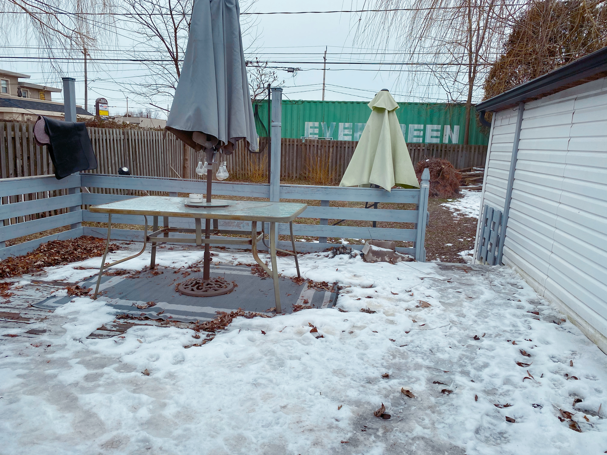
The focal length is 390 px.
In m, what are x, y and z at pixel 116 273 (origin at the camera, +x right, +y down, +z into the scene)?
(-1.89, 0.47, 4.00)

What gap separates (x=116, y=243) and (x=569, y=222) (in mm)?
5130

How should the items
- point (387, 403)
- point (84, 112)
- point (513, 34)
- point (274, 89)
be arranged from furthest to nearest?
point (84, 112), point (274, 89), point (513, 34), point (387, 403)

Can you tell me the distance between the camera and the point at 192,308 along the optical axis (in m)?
3.20

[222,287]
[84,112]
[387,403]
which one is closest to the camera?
[387,403]

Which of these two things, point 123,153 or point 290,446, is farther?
point 123,153

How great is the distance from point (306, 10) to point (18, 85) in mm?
30098

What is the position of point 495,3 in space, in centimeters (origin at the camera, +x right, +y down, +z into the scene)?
(105, -123, 217)

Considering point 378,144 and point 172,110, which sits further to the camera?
point 378,144

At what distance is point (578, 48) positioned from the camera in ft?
11.6

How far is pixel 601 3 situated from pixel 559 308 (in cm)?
237

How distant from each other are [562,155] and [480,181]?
900 centimetres

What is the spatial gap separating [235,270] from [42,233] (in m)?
3.79

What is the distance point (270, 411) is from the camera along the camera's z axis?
1.95 m

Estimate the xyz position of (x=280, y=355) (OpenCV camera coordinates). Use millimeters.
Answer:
(-144, 802, 2469)

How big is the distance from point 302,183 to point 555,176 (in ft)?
29.1

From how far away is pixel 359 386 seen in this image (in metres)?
2.19

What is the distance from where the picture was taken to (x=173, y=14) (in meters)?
8.09

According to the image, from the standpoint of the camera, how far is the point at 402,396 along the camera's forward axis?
2.12 meters

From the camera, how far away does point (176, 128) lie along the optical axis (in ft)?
9.93

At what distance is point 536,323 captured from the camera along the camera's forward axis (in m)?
3.10

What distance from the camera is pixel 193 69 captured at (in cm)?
299

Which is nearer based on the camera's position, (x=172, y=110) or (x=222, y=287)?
(x=172, y=110)
